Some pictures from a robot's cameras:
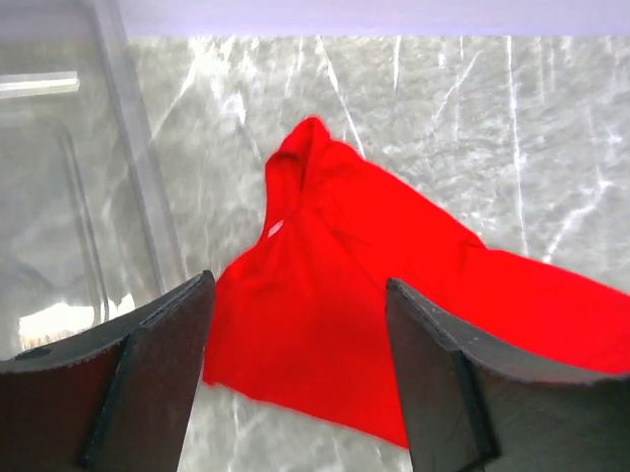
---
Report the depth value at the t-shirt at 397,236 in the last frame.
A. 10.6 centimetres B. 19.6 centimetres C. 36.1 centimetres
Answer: C.
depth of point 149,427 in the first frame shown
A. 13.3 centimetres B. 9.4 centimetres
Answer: B.
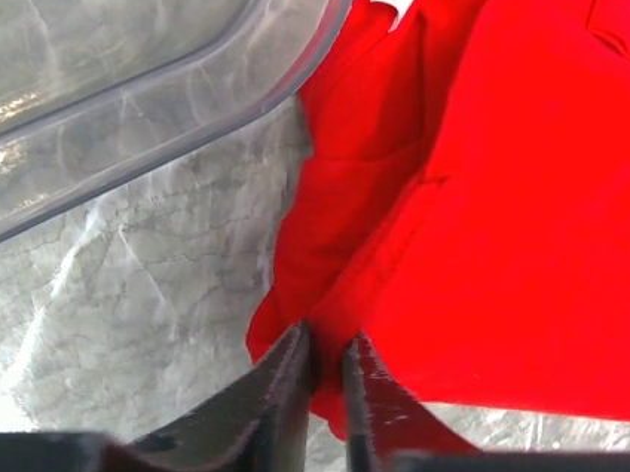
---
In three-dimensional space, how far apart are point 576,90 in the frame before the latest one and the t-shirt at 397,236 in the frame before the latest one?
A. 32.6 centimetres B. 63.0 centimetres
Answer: A.
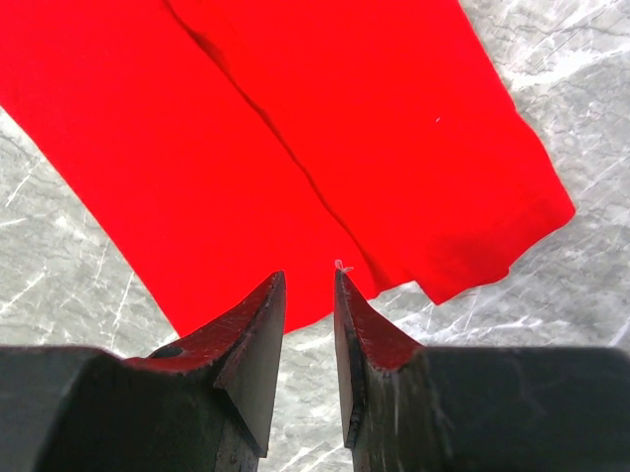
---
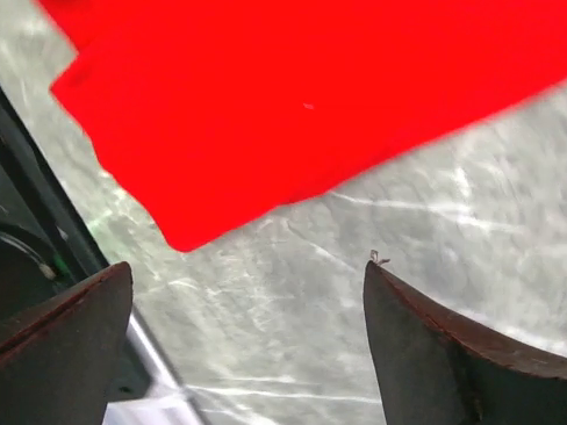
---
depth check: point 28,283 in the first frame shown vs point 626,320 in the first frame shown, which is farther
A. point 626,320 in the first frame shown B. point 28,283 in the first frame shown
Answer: A.
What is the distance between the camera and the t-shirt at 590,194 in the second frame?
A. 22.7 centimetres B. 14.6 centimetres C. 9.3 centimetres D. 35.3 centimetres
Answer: A.
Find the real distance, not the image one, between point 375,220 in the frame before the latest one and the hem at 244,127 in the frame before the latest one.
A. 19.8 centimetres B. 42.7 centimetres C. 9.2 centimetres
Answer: C.
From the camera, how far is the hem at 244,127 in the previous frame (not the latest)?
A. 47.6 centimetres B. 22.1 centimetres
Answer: B.
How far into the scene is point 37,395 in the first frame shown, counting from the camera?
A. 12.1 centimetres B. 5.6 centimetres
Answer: B.
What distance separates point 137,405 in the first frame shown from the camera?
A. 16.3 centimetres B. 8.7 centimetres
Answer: B.
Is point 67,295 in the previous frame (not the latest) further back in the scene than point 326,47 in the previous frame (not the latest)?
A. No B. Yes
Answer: B.
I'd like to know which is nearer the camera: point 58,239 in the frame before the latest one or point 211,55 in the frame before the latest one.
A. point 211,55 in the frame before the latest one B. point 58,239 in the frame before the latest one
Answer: A.
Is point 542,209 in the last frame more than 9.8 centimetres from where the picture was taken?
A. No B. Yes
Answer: B.
